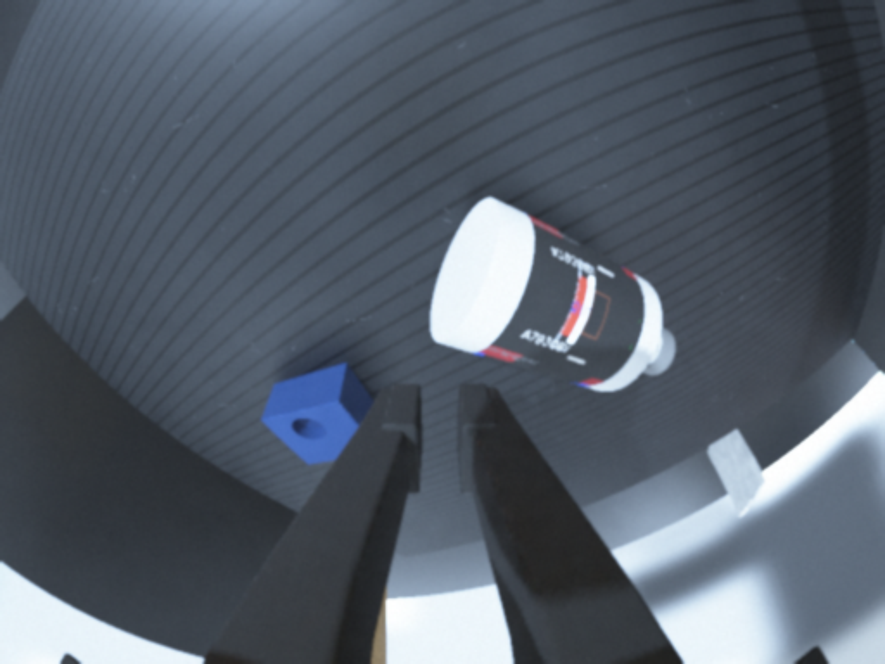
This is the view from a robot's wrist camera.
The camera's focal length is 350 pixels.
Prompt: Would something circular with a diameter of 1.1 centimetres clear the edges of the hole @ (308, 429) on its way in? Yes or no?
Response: Yes

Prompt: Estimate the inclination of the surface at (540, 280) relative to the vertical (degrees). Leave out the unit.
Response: 55

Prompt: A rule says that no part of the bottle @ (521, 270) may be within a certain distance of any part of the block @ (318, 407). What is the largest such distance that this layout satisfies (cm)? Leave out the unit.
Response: 7.6

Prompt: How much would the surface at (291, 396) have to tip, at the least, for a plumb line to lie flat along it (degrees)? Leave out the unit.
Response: 0

